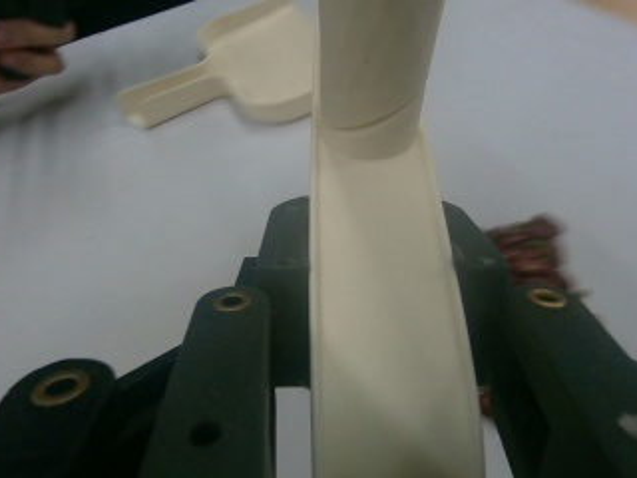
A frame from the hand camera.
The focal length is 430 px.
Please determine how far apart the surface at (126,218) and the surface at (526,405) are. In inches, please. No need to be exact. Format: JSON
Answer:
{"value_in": 10}
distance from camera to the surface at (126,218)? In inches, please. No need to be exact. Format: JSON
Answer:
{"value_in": 11}
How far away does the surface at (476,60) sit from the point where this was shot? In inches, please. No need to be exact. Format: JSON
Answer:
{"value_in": 12}
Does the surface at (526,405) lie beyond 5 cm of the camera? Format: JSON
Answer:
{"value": true}
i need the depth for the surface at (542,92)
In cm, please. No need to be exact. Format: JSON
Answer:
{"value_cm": 28}
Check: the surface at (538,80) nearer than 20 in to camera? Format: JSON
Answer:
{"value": true}
